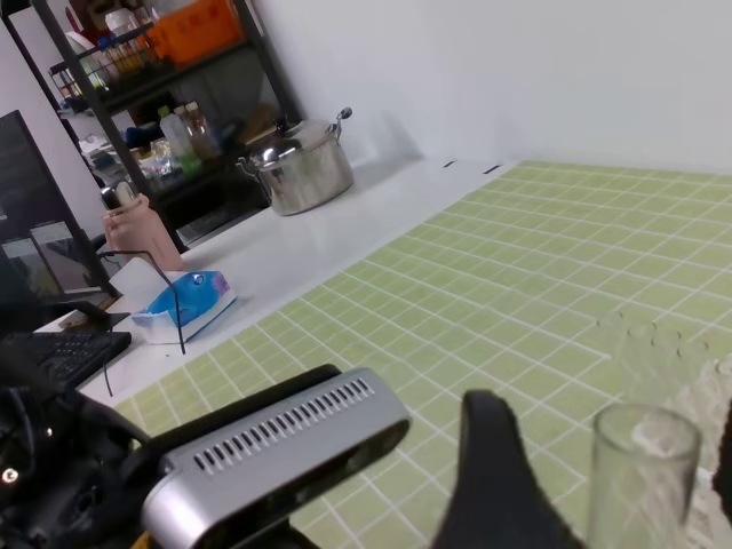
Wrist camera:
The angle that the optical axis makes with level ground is 22°.
